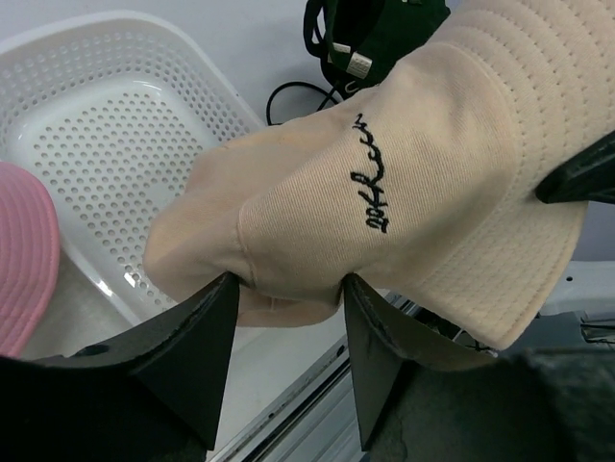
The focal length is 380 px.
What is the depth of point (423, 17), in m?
0.360
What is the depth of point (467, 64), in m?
0.119
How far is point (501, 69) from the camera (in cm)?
11.6
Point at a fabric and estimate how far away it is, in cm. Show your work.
Pixel: (29, 220)
Opposite edges: (30, 174), (30, 335)
Apparent size = 335 - 174 = 161 px
True size ~ 12.2 cm
Depth = focal length * true size / apparent size = 380 * 12.2 / 161 = 28.8 cm
